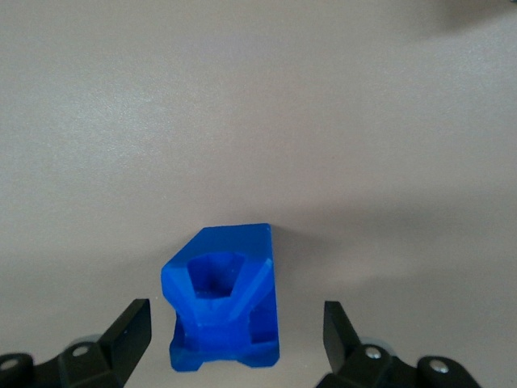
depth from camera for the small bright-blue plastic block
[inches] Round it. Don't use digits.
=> five inches
